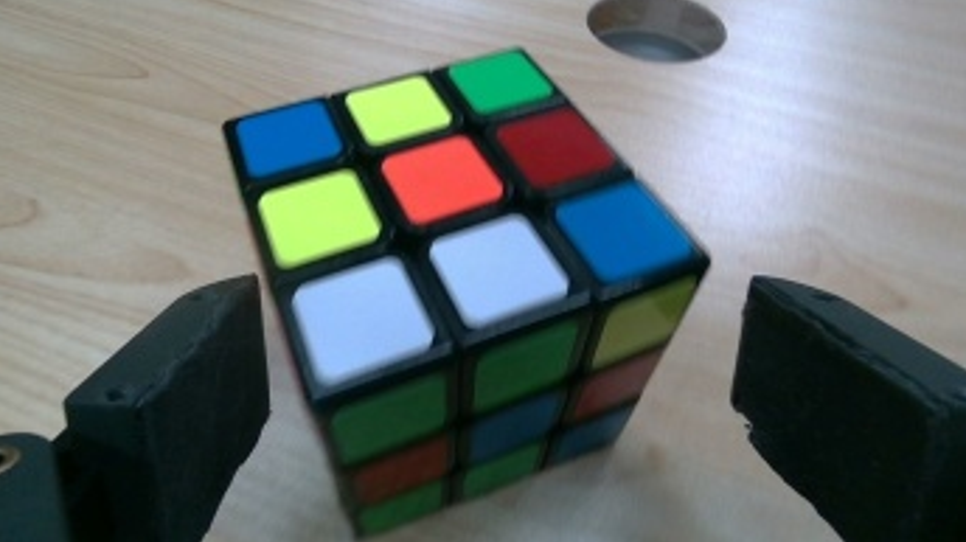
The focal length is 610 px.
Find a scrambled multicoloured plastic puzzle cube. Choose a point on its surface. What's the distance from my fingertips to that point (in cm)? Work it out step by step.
Where the fingertips would meet: at (498, 307), depth ~ 11.2 cm
Scrambled multicoloured plastic puzzle cube: at (467, 285), depth ~ 8.0 cm
Forward = object depth - fingertip depth = 8.0 - 11.2 = -3.2 cm
Right of the fingertips ~ -0.7 cm
Down from the fingertips ~ -0.5 cm
Straight-line distance = sqrt(forward**2 + right**2 + down**2) = sqrt((-3.2)**2 + (-0.7)**2 + (-0.5)**2) = 3.3 cm
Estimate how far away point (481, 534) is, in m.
0.114
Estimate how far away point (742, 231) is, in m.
0.160
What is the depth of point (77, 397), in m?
0.060
